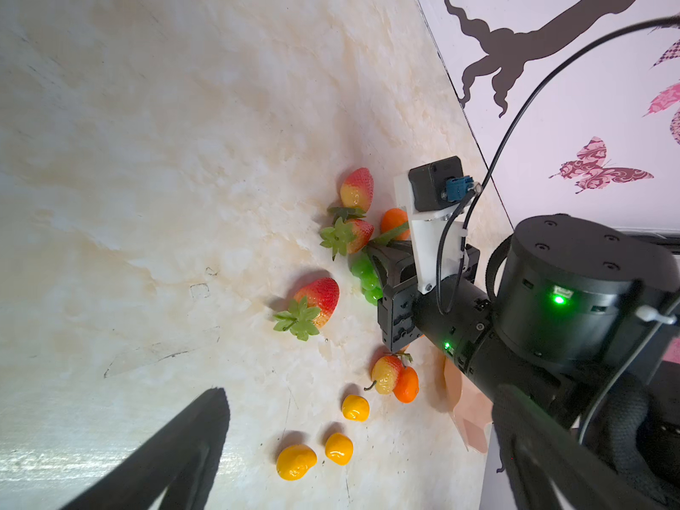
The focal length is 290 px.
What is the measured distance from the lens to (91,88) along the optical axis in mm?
172

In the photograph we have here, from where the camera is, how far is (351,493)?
0.35 metres

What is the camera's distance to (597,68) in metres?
0.45

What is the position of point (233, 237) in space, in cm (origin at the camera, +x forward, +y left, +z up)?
(23.5, 8.5, 1.4)

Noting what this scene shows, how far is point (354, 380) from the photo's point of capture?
0.35 metres

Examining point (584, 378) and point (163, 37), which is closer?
point (584, 378)

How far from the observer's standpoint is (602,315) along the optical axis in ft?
0.40

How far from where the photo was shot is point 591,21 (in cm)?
40.1

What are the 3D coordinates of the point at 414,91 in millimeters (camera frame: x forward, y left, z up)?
(413, -112, 230)

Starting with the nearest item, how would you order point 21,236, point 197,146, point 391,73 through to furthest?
point 21,236 < point 197,146 < point 391,73

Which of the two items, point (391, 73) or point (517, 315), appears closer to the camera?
point (517, 315)

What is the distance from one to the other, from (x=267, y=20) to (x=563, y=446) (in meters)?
0.32

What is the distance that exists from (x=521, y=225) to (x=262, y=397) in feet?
0.79

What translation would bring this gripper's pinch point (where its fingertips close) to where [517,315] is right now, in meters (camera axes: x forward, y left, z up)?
(0.052, -0.090, 0.017)

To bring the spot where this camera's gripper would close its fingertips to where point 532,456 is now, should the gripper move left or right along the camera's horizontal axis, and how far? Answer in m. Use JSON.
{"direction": "right", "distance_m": 0.045}

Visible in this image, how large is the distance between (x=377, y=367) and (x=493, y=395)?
0.18m

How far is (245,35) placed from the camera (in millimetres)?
232

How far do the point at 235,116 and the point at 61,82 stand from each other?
0.323 ft

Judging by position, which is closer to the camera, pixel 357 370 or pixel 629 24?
pixel 357 370

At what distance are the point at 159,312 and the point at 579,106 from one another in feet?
2.41

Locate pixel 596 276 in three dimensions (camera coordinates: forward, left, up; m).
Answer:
(0.120, -0.114, -0.009)

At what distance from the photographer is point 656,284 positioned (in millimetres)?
114

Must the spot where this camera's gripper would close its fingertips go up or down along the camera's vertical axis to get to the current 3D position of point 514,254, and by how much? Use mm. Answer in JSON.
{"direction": "up", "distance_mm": 47}

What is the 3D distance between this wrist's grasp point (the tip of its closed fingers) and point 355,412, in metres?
0.26

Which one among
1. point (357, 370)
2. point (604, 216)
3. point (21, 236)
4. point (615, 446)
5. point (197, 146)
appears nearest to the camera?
point (615, 446)

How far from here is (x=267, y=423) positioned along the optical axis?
266 mm

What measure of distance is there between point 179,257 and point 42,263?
0.216ft
